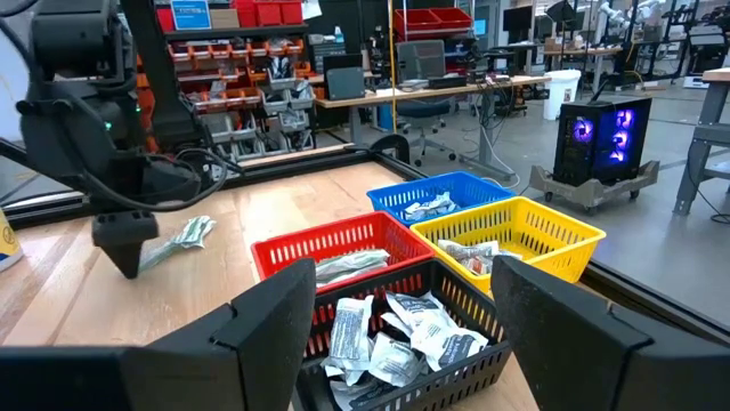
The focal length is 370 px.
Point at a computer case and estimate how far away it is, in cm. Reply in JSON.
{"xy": [601, 131], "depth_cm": 216.3}
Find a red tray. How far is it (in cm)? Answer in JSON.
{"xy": [368, 232], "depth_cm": 42.2}
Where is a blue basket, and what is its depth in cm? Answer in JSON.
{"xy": [472, 192], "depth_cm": 50.3}
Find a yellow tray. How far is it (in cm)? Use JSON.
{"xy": [553, 240], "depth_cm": 38.8}
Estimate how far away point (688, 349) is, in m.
0.06
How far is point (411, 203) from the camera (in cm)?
50.5
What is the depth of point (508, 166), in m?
2.98
